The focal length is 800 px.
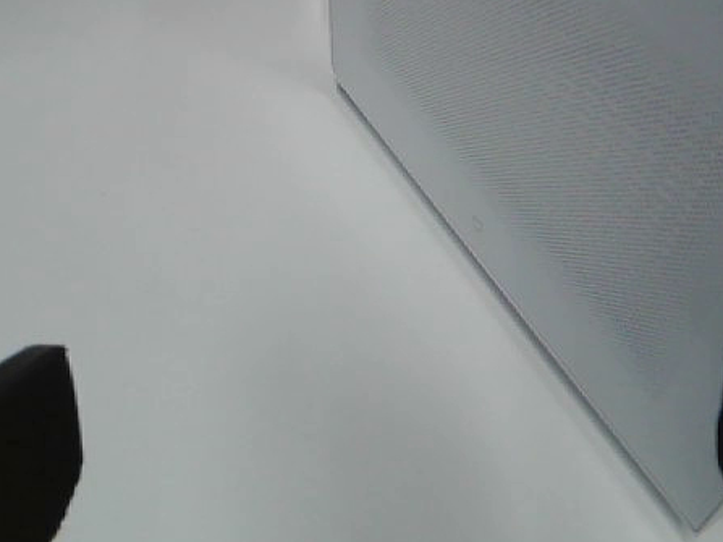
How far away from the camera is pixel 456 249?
441mm

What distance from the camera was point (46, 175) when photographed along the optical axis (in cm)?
48.3

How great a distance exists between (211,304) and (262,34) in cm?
22.3

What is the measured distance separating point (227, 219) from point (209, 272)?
37mm

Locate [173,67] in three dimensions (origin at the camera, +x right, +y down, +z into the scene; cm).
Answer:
(-12.7, -13.8, 53.7)

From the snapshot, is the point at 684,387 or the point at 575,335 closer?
the point at 684,387

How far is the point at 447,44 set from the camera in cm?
36.9

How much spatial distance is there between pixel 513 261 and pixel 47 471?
30.7 cm

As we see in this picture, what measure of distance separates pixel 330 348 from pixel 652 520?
16.7 centimetres

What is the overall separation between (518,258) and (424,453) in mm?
103

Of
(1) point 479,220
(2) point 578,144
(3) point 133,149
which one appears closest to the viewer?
(2) point 578,144

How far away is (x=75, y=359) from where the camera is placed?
1.345 ft

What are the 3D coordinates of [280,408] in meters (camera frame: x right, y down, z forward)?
(-0.038, 0.065, 0.392)

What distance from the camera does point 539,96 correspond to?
0.32 meters

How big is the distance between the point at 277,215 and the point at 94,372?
126 mm

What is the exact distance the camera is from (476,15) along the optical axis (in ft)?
1.10

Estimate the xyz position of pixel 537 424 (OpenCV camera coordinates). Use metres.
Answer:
(0.083, 0.072, 0.382)

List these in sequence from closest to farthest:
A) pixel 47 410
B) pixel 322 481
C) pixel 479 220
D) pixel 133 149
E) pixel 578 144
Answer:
pixel 47 410
pixel 578 144
pixel 322 481
pixel 479 220
pixel 133 149

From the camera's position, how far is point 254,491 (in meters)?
0.37

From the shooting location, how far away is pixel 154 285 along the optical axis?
434 mm

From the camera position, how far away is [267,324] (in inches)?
16.47

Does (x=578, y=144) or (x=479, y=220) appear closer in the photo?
(x=578, y=144)
